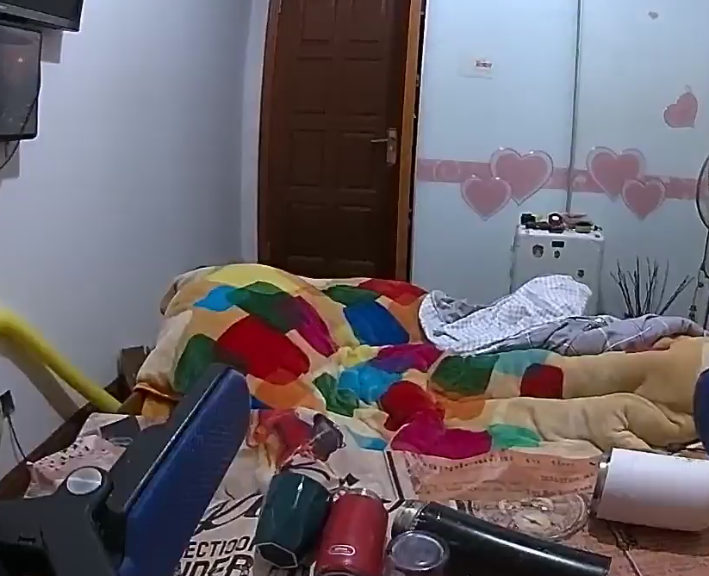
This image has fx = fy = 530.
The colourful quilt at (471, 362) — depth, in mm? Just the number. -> 1067
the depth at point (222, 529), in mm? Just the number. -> 567
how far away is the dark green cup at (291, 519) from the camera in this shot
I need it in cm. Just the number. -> 49.0
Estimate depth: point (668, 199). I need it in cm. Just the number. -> 210.6
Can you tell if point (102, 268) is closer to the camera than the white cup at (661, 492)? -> No
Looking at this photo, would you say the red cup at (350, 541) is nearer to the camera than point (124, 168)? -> Yes
